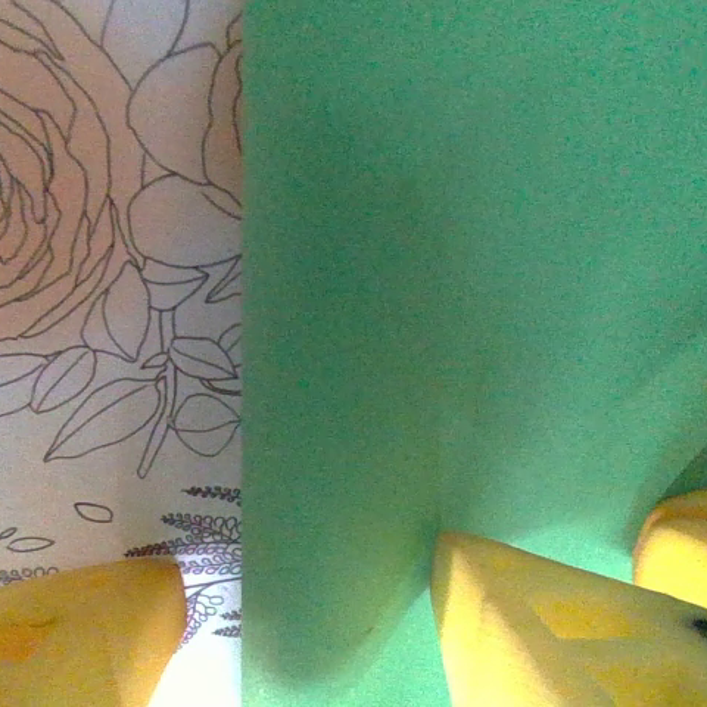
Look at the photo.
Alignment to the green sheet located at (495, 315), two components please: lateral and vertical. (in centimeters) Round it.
Right by 3 cm and up by 4 cm.
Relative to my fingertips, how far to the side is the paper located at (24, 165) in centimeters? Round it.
Left by 3 cm.
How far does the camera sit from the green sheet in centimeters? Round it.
8 cm.
